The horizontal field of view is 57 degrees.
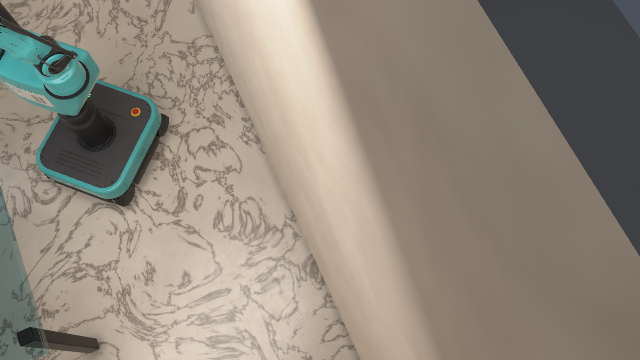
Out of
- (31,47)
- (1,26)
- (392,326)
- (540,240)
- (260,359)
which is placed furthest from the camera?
(260,359)

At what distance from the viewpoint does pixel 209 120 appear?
3.215 m

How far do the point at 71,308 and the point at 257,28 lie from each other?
76.34 inches

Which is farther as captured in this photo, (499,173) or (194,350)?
(194,350)

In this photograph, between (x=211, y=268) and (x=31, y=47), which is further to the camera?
(x=211, y=268)

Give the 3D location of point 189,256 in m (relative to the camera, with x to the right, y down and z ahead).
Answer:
(-0.663, 0.389, 2.974)

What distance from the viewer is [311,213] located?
2.262m

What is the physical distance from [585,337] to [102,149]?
107.05 inches

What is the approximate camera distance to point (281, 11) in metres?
1.232

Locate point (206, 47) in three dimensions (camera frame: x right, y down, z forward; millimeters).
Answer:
(-651, -760, 3360)

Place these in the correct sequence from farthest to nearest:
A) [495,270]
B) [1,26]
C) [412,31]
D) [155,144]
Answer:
[155,144] > [1,26] > [495,270] > [412,31]

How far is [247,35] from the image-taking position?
1912mm

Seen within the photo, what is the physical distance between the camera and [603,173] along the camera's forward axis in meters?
0.425

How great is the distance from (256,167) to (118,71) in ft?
3.222

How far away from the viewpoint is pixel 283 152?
7.626 feet

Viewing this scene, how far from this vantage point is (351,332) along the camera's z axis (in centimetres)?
270.3

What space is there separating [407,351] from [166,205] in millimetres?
1914

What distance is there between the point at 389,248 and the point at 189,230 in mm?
2019

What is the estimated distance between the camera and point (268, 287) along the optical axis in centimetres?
292.8

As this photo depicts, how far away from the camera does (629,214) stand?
41.6 cm

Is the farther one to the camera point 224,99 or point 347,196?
point 224,99

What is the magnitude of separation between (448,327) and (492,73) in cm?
59.7

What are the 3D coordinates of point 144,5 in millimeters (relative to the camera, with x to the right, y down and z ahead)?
(-1032, -1027, 3445)
